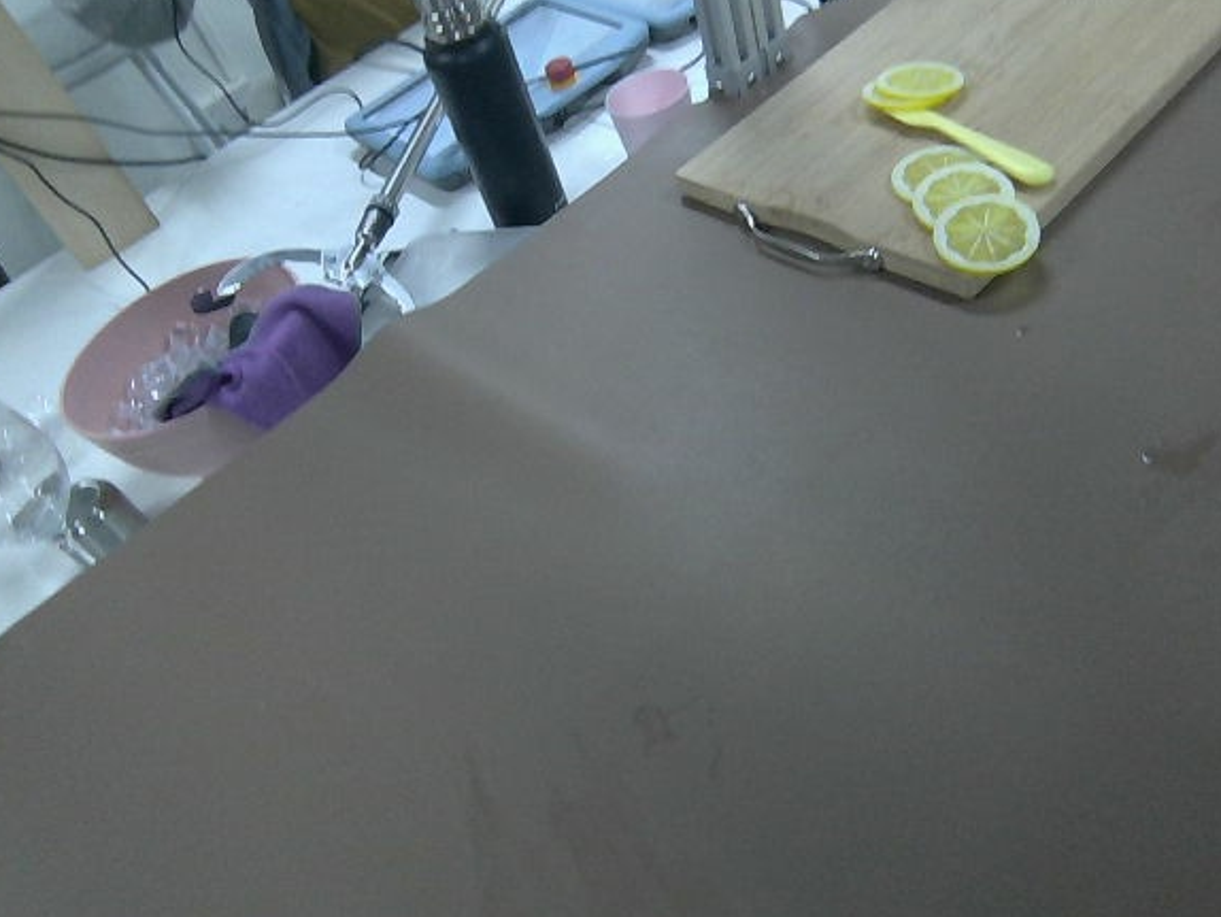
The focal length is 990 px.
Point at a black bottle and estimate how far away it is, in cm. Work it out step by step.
Pixel: (471, 58)
Opposite edges: (444, 113), (521, 83)
Size in the image = √((521 - 444)² + (113 - 83)²) = 83 px
Real size ≈ 6.8 cm
Distance from the camera = focal length × real size / size in the image = 990 × 6.8 / 83 = 81.1 cm
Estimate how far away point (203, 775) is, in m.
0.47
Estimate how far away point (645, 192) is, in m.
0.71
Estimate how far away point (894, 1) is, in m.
0.78
